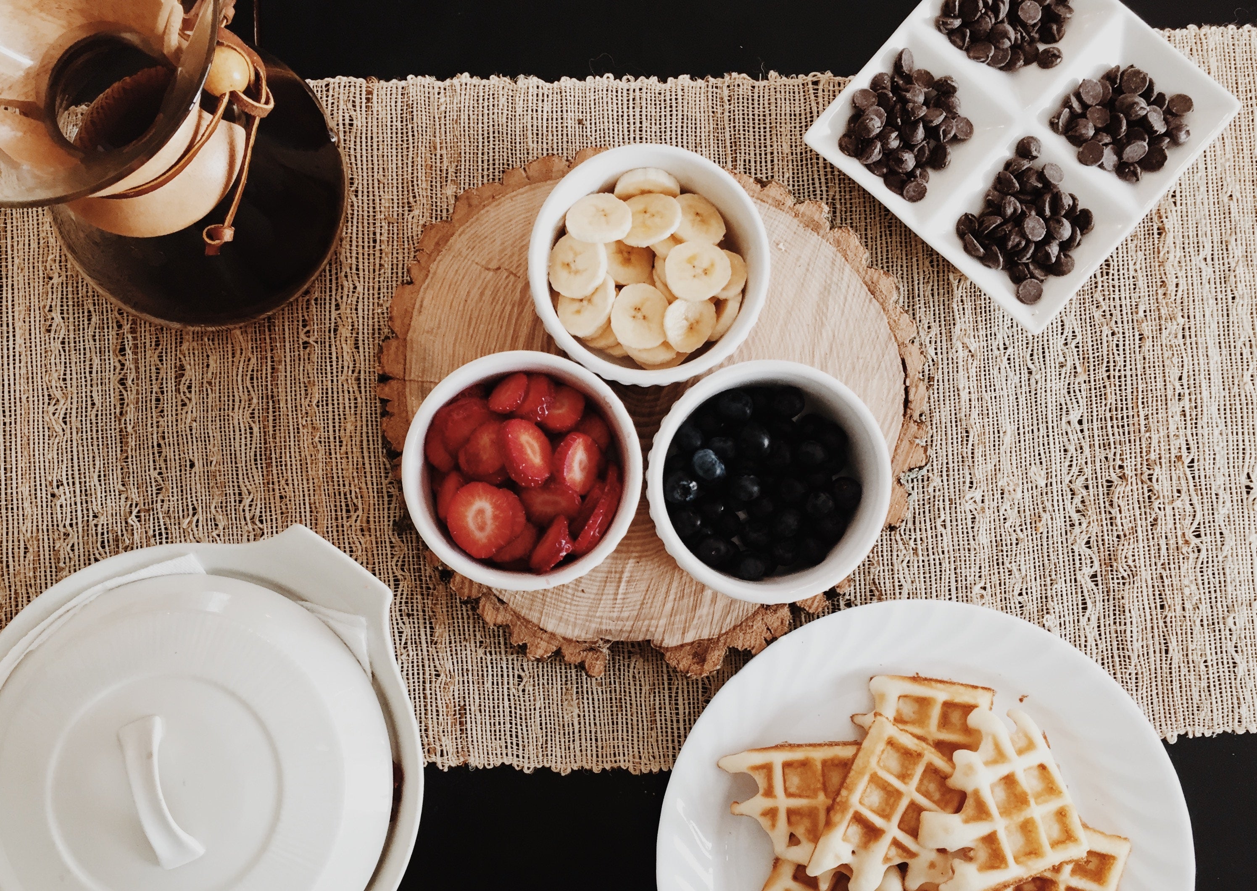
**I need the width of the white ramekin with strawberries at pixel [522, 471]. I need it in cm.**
I'd estimate 10 cm.

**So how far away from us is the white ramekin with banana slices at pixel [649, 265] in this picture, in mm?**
It's roughly 552 mm from the lens.

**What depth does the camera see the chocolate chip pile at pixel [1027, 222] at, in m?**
0.59 m.

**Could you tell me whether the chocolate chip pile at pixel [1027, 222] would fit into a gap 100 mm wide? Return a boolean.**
true

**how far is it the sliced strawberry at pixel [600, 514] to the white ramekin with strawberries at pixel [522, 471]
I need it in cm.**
My estimate is 4 cm.

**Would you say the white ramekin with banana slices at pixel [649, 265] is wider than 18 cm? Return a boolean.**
false

